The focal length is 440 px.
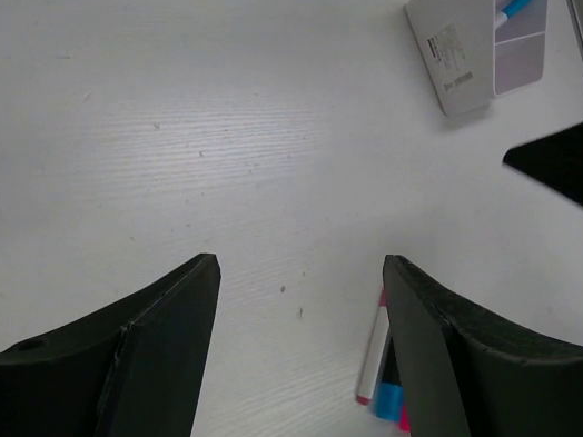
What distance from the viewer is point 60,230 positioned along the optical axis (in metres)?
0.320

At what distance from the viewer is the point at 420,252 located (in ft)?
1.483

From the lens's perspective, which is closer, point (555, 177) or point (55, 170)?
point (555, 177)

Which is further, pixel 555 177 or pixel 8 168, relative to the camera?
pixel 8 168

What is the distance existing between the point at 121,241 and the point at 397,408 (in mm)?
286

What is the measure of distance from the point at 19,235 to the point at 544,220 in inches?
22.40

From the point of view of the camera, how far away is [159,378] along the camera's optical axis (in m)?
0.096

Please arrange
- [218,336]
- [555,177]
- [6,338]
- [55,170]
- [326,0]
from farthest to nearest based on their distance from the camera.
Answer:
[326,0] > [218,336] > [55,170] > [6,338] > [555,177]

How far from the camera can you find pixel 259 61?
40.4 centimetres

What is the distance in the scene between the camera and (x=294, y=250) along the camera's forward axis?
0.393 meters

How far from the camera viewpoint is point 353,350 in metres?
0.405

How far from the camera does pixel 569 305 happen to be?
1.782ft

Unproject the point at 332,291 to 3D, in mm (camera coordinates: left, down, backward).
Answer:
(-38, 68, -403)

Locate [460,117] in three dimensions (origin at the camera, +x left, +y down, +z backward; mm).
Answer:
(-200, -120, -504)

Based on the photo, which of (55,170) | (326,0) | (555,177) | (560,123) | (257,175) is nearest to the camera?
(555,177)

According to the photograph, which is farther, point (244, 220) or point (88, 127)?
point (244, 220)

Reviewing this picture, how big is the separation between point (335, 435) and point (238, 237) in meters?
0.197

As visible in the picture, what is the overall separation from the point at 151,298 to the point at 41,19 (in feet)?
1.061

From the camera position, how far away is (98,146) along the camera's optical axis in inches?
13.31

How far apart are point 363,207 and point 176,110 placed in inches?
7.68

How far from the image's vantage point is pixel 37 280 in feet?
1.018

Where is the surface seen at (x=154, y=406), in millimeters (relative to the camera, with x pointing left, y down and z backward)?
(29, 40, -93)

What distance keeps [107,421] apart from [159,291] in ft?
0.126
